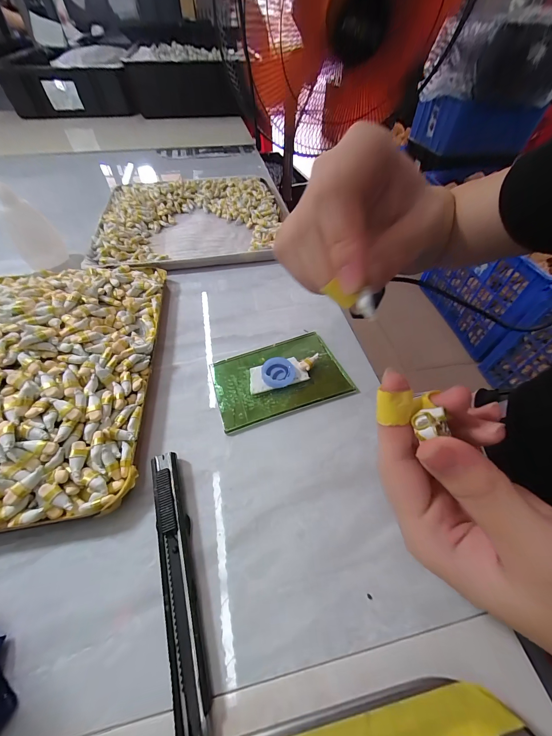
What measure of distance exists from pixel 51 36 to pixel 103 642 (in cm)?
141.5

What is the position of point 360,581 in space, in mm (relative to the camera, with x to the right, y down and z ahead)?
(46, 115, 144)

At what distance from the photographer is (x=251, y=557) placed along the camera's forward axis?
0.150 metres

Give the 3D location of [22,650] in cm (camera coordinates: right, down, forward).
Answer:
(-12.0, 13.3, 12.7)

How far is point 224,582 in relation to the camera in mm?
143

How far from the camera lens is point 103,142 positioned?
29.53 inches

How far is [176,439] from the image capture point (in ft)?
0.631

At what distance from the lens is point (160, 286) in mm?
277

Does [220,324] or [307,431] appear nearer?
[307,431]

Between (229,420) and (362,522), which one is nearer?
(362,522)

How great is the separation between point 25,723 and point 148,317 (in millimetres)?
248

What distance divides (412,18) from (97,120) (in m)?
0.731

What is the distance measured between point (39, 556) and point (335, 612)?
0.535 ft

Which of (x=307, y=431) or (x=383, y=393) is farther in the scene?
(x=307, y=431)

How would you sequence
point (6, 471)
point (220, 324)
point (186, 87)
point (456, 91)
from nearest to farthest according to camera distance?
point (6, 471), point (220, 324), point (186, 87), point (456, 91)

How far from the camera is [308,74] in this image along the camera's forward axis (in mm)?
715

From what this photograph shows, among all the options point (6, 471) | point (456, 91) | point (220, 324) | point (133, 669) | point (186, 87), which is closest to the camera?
point (133, 669)

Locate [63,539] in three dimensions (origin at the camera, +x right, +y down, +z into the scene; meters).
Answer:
(-0.122, 0.098, 0.155)

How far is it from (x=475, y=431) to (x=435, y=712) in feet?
0.362

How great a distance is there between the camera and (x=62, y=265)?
33.0 centimetres

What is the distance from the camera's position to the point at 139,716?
0.115 meters

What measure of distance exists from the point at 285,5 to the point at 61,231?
62.8 cm

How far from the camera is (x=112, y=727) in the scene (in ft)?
0.370
